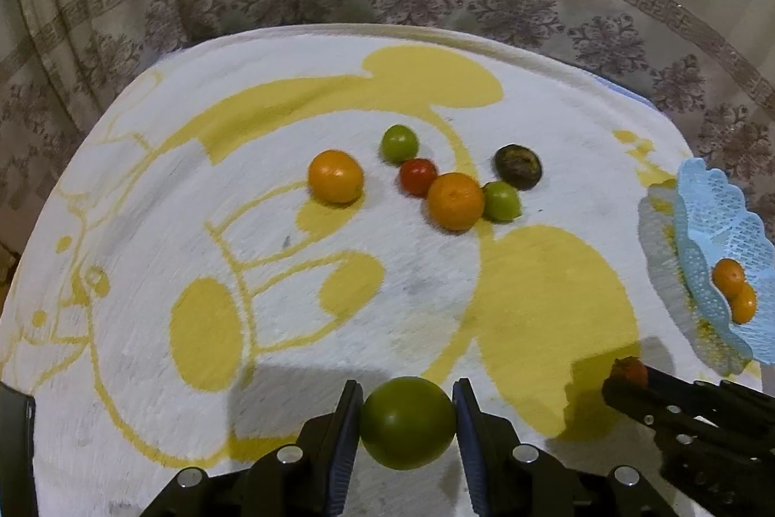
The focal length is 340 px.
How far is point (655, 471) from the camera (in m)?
0.180
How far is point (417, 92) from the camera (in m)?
0.285
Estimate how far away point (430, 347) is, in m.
0.203
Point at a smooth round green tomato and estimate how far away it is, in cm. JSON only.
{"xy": [409, 420], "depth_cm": 9.9}
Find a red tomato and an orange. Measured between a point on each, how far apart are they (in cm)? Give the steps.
Red tomato: pixel (418, 175), depth ≈ 22.5 cm
Orange: pixel (455, 200), depth ≈ 21.1 cm
Gap in the image plane ≈ 3.2 cm
Depth gap = 22.5 - 21.1 = 1.4 cm
Distance = √(gap in the image plane² + depth gap²) = √(3.2² + 1.4²) = 3.5 cm
